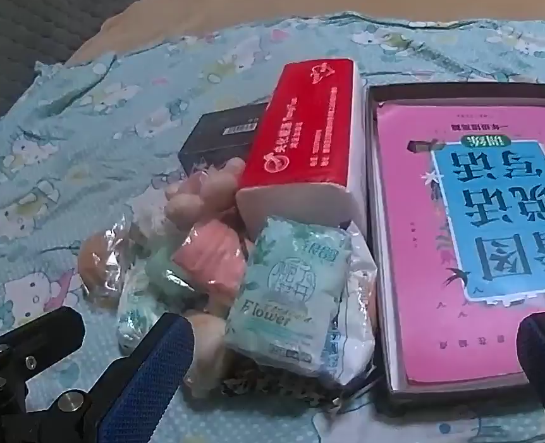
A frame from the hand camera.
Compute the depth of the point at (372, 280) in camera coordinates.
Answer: 22.1 cm.
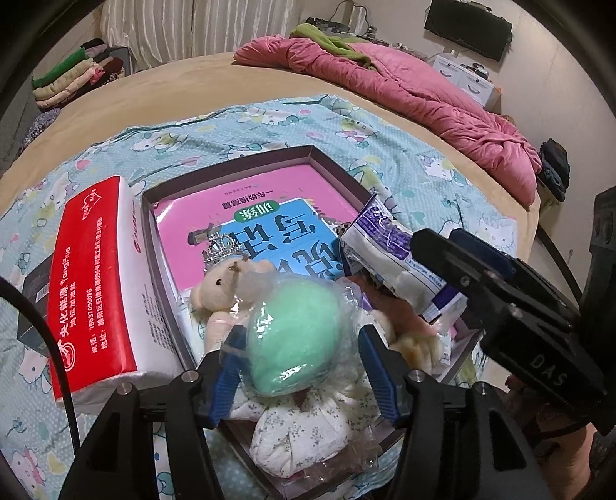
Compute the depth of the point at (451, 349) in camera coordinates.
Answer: 18.9 cm.
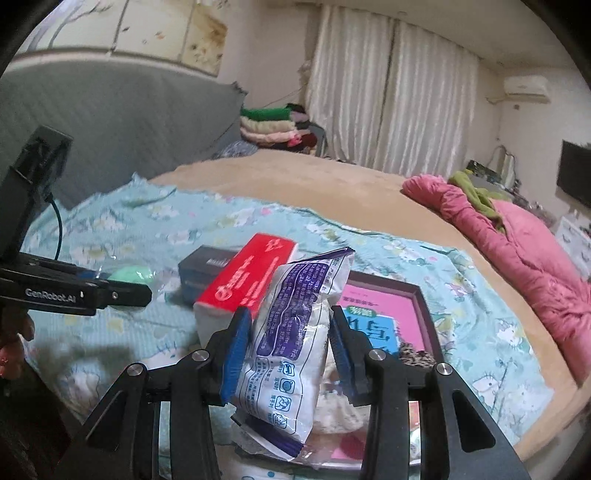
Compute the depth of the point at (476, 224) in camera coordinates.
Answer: 67.0 cm.
